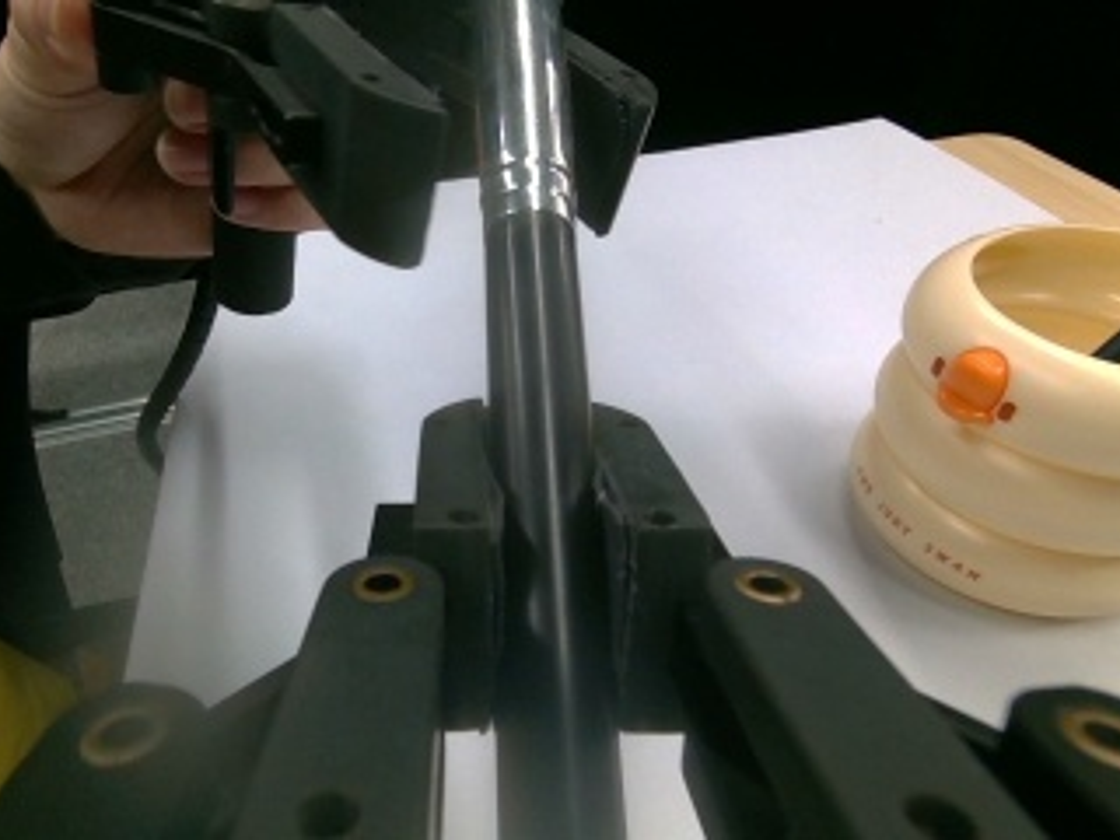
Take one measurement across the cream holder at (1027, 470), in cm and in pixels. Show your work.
Actual size ≈ 12.4 cm
Edge pixels: (1027, 229), (1027, 610)
Apparent size = 610 - 229 = 381 px
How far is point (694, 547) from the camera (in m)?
0.069
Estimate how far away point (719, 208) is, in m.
0.482
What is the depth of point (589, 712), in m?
0.077
